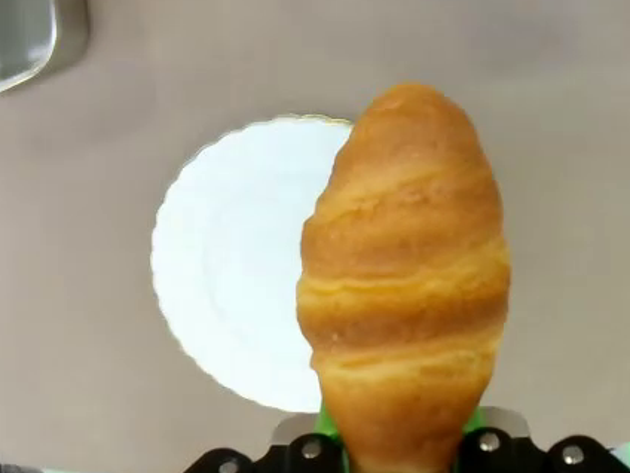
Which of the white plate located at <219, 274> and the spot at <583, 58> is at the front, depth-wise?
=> The spot at <583, 58> is the nearer one.
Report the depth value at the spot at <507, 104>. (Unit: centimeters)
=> Its depth is about 31.9 centimeters.
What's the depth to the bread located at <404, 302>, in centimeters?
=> That's 11.4 centimeters.
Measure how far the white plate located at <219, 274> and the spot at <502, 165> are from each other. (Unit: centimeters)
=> ~21.3 centimeters
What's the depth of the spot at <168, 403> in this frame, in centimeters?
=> Estimated at 44.7 centimeters.
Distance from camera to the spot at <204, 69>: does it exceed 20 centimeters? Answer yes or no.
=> Yes.
